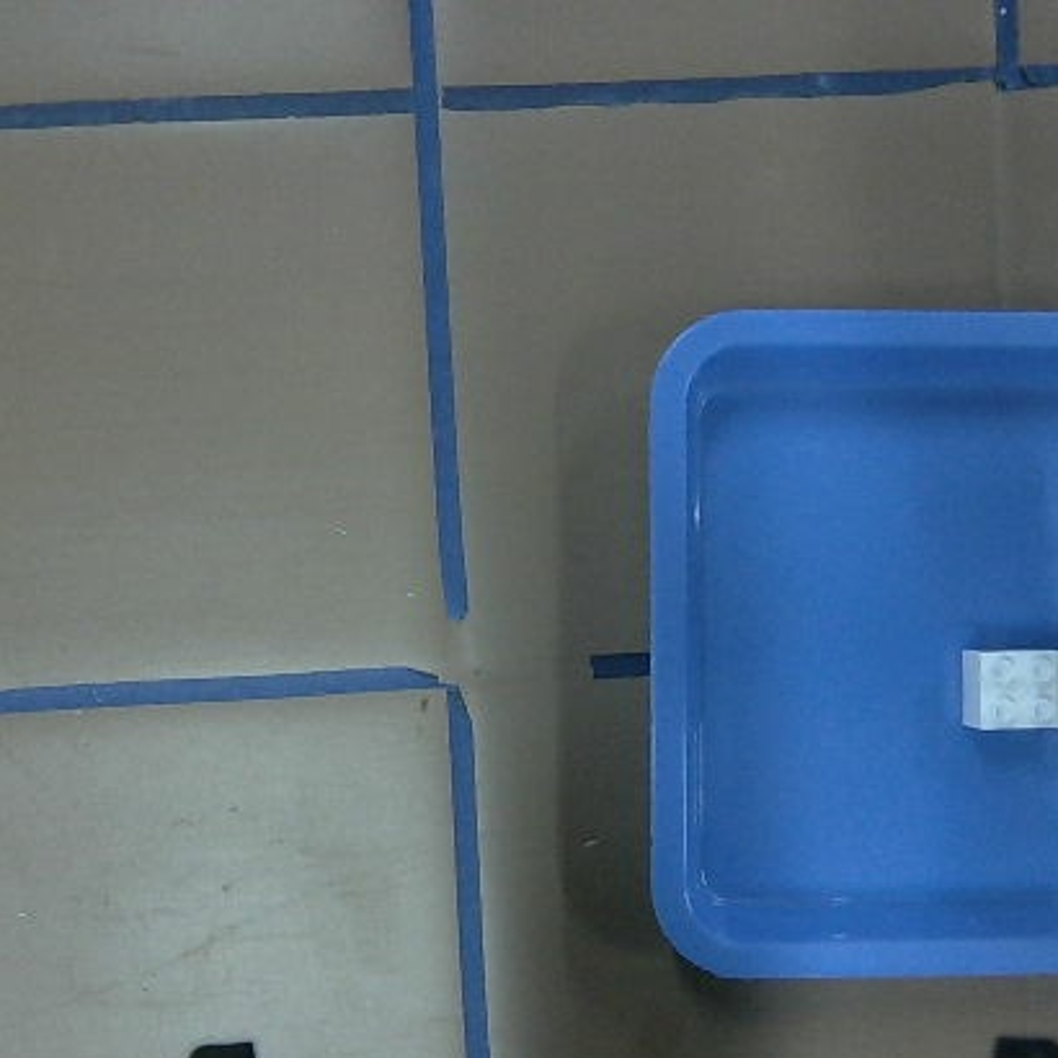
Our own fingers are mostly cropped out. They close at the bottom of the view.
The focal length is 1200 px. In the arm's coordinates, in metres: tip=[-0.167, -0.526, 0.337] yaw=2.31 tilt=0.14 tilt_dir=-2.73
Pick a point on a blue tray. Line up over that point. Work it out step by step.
Blue tray: at (896, 491)
Spot straight below the gripper: (538, 780)
Offset right in the picture ≈ 0.154 m
Offset up in the picture ≈ 0.119 m
Picture right, in the arm's axes = (cos(yaw), sin(yaw)) = (cos(2.31), sin(2.31)) = (-0.674, 0.739)
Picture up, in the arm's axes = (-sin(yaw), cos(yaw)) = (-0.739, -0.674)
Move = offset right · picture right + offset up · picture up = 0.154 · (-0.674, 0.739) + 0.119 · (-0.739, -0.674) = (-0.192, 0.034) m
Goal = tip + move = (-0.167, -0.526) + (-0.192, 0.034) = (-0.359, -0.492) m
Distance to move = √((-0.192)² + 0.034²) = 0.195 m
Lined up before moving (within 0.02 m)? 0.195 ≥ 0.02, so no
